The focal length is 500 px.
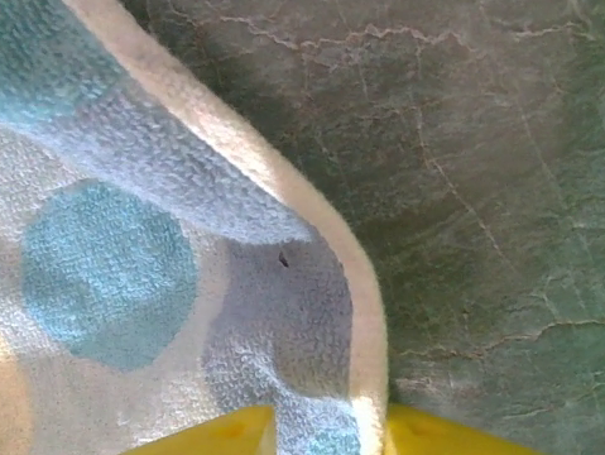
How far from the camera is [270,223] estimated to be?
0.316 ft

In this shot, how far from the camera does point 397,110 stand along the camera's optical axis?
101mm

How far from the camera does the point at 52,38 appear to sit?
0.088 metres

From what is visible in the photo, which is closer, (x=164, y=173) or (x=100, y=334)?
(x=164, y=173)

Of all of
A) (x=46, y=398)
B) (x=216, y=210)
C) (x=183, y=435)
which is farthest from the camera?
(x=46, y=398)

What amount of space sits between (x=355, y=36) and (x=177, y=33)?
0.037m

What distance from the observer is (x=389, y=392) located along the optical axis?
11.6 cm

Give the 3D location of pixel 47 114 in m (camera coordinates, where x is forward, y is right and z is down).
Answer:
(0.091, -0.046, -0.020)

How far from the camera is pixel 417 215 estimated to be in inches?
4.16

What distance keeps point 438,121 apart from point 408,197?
17 millimetres

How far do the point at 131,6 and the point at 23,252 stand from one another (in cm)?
5.9

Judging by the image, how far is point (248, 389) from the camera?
0.108 metres

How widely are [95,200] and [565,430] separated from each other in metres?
0.120

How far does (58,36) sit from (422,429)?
9.1 cm

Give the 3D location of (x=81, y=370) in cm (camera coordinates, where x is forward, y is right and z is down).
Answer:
(12.0, -5.3, 3.4)

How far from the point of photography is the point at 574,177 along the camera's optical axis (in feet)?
0.327

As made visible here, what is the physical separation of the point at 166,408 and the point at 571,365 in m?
0.095

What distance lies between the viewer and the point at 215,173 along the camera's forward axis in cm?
9.3

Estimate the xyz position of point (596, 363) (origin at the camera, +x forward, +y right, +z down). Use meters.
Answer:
(0.108, 0.067, 0.031)

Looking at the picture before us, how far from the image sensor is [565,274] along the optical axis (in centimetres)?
10.5

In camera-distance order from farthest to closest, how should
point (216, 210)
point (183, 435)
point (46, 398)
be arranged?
point (46, 398) > point (216, 210) > point (183, 435)

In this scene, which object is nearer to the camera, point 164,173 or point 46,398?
point 164,173
